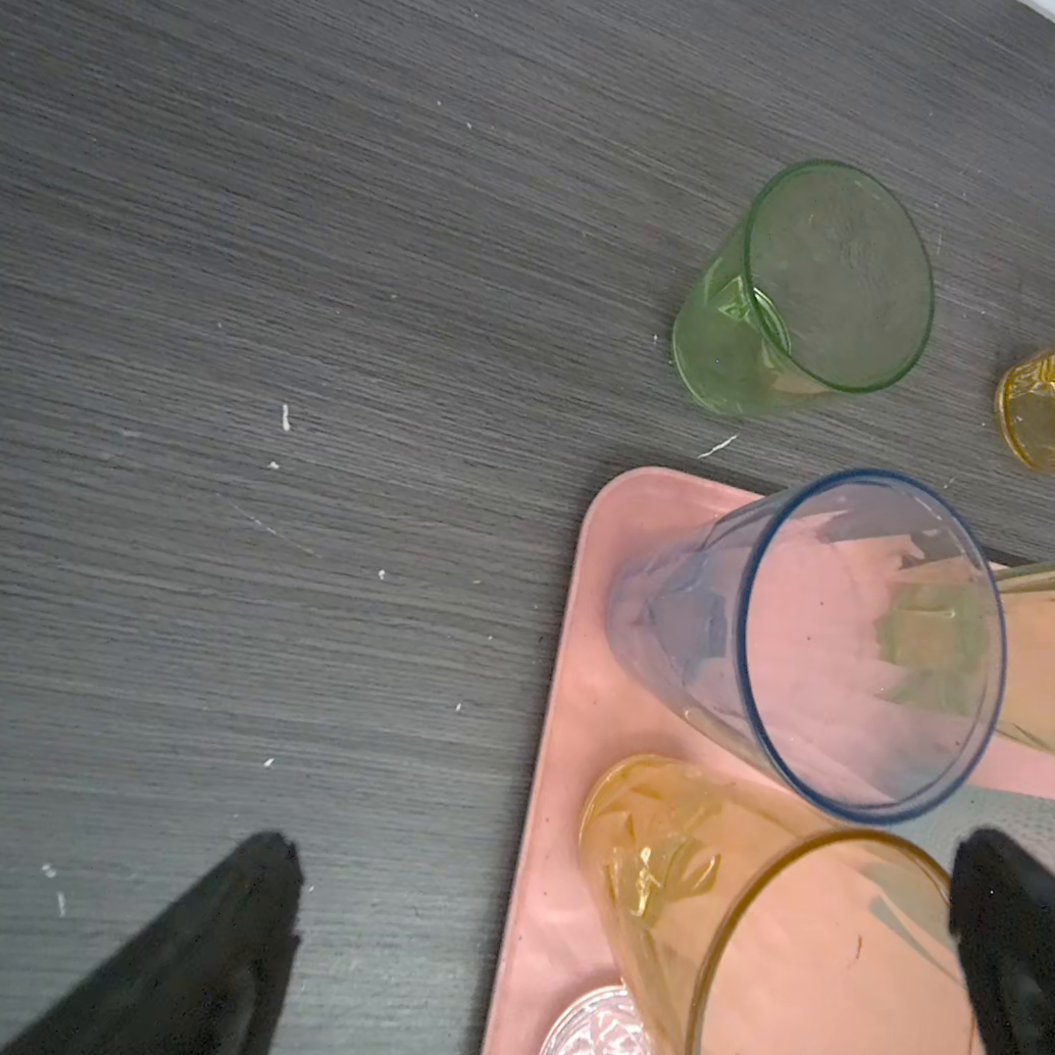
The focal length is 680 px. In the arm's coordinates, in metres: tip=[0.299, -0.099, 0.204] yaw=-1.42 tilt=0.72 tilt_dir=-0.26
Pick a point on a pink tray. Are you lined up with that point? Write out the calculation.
Pink tray: at (605, 716)
Spot straight below the gripper: (449, 711)
Error right in the image ≈ 0.065 m
Error up in the image ≈ -0.005 m
Image right, in the arm's axes = (cos(yaw), sin(yaw)) = (cos(-1.42), sin(-1.42)) = (0.150, -0.989)
Image up, in the arm's axes = (-sin(yaw), cos(yaw)) = (0.989, 0.150)
Move = error right · image right + error up · image up = 0.065 · (0.150, -0.989) + (-0.005) · (0.989, 0.150) = (0.005, -0.065) m
New position = tip + move = (0.299, -0.099) + (0.005, -0.065) = (0.304, -0.164) m
Length of the move = √(0.005² + (-0.065)²) = 0.065 m
Lined up (within 0.02 m)? 0.065 ≥ 0.02, so no
